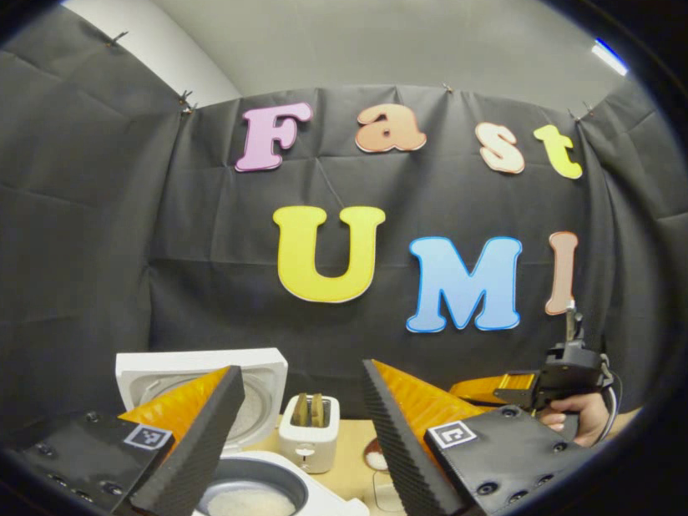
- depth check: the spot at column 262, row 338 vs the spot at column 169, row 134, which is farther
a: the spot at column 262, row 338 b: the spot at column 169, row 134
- b: the spot at column 169, row 134
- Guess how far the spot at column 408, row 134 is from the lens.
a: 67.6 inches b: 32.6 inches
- b: 32.6 inches
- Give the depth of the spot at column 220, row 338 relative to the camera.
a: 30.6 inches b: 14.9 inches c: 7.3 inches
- a: 30.6 inches
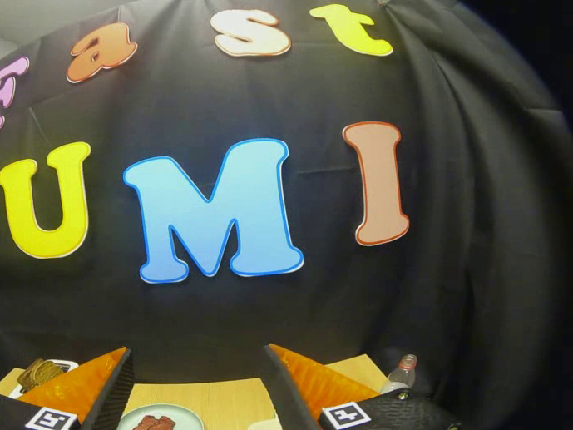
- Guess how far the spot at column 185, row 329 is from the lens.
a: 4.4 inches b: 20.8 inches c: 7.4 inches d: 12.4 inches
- b: 20.8 inches
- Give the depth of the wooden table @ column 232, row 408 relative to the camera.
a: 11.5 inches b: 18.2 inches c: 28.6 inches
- b: 18.2 inches
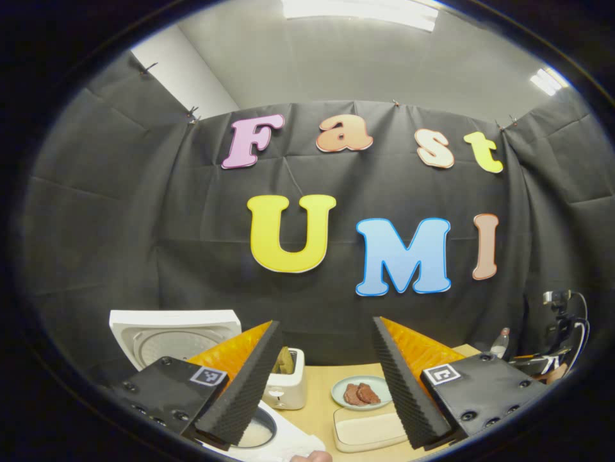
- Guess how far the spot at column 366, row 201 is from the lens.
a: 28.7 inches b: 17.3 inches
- a: 28.7 inches
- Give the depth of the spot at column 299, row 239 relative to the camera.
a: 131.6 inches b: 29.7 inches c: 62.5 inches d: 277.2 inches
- b: 29.7 inches
